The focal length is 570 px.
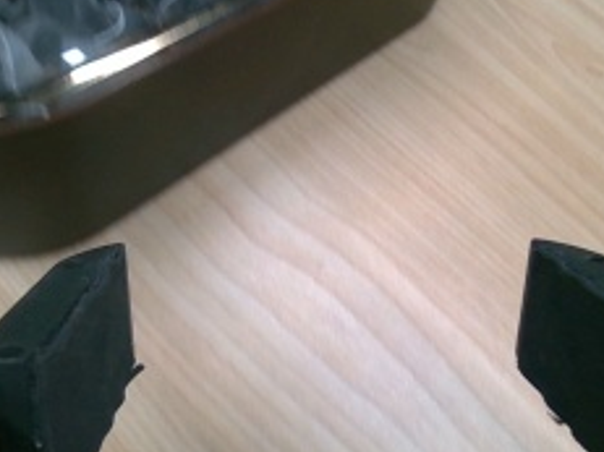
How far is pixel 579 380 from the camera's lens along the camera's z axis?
0.276ft

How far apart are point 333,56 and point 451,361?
116 mm

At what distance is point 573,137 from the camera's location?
0.822ft

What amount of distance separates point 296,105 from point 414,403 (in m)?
0.116

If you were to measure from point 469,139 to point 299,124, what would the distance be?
0.071 metres

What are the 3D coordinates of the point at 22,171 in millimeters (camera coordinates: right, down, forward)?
(-65, -13, 129)

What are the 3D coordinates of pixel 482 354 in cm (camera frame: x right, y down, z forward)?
(5.9, 4.2, 18.9)

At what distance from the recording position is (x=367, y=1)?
19.7 cm

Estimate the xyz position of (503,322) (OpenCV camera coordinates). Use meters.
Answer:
(0.069, 0.033, 0.197)

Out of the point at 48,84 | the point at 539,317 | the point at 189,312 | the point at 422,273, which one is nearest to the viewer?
the point at 539,317

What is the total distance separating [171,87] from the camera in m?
0.144

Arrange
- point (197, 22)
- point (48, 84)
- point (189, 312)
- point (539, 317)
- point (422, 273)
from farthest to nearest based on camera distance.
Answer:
point (422, 273) → point (189, 312) → point (197, 22) → point (48, 84) → point (539, 317)

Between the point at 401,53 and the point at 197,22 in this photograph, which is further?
the point at 401,53

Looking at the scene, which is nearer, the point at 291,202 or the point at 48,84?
the point at 48,84

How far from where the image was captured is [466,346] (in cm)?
18.9

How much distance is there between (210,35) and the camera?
0.141 metres

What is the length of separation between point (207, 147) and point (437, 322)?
9.6cm

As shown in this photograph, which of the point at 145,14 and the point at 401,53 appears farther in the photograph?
the point at 401,53

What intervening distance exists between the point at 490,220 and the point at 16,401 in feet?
0.614

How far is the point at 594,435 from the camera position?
0.266 feet

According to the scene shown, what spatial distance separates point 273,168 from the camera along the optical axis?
20.3cm

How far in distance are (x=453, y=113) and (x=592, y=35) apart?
0.107m

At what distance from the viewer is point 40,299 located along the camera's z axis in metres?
0.076
